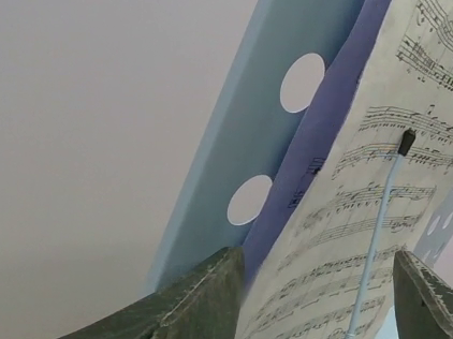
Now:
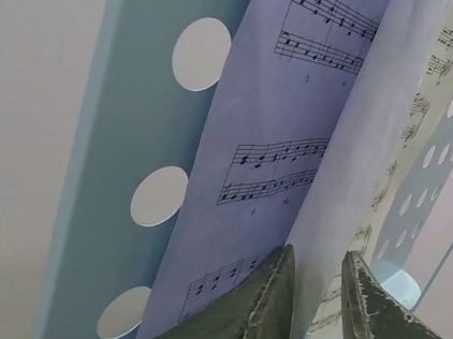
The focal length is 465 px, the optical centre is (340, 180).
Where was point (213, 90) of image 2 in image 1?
[303, 113]
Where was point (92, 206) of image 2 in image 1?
[201, 204]
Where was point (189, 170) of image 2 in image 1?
[273, 176]
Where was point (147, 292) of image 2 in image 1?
hidden
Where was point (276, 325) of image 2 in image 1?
on the gripper
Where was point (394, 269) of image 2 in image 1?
hidden
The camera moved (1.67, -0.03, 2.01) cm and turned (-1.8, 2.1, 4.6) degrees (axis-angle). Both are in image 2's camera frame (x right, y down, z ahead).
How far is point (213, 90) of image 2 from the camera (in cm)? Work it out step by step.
In image 1: (303, 113)
Lens distortion: small
Corrected for the turn = (303, 113) rotated by (1.8, -2.1, -4.6) degrees = (280, 102)
Parallax in x = 280 - 213 = 67 px
Pixels from centre = 280 - 340 = -60 px
Depth = (focal length · move right - pixels from centre · move ahead) / parallax = (465 · 1.67 - (-60) · 2.01) / 67 = (776.55 - (-120.6)) / 67 = 897.15 / 67 = 13.4 cm
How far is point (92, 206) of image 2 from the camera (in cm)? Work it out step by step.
In image 1: (201, 204)
Lens distortion: small
Corrected for the turn = (201, 204) rotated by (1.8, -2.1, -4.6) degrees = (184, 201)
Parallax in x = 184 - 92 = 92 px
Pixels from centre = 184 - 340 = -156 px
Depth = (focal length · move right - pixels from centre · move ahead) / parallax = (465 · 1.67 - (-156) · 2.01) / 92 = (776.55 - (-313.56)) / 92 = 1090.11 / 92 = 11.8 cm
